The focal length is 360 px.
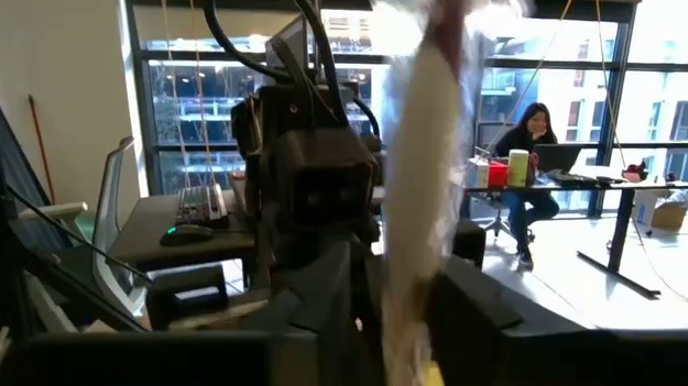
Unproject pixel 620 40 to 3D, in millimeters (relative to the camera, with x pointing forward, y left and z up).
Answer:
(3451, -2763, 1531)

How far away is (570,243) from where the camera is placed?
3.30 m

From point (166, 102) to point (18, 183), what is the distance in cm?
131.3

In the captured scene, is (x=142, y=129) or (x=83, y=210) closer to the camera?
(x=83, y=210)

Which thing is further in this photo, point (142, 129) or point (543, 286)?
point (142, 129)

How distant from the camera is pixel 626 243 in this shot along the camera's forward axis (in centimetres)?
314.0

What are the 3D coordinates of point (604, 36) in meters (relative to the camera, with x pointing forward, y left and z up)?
(3.432, -2.591, 1.553)

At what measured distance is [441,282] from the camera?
81mm

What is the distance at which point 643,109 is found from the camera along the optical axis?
11.832 ft

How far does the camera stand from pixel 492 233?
11.248 feet

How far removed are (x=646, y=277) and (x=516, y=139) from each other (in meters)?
1.40

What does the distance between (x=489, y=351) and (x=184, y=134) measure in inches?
147.03

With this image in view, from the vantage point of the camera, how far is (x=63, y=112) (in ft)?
9.82

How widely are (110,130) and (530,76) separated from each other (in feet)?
12.81

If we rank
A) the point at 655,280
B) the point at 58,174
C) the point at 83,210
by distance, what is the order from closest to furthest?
the point at 83,210 < the point at 655,280 < the point at 58,174

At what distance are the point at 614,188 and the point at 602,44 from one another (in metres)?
2.05

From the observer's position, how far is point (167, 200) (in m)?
1.28

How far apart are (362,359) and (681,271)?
12.151 feet

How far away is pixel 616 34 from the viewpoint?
3445 mm

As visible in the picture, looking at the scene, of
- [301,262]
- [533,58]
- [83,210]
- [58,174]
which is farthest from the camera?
[533,58]

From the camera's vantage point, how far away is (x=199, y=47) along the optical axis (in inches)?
127.73

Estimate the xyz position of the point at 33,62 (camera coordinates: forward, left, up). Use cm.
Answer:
(290.1, 249.0, 105.0)

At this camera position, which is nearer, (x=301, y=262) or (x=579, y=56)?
(x=301, y=262)
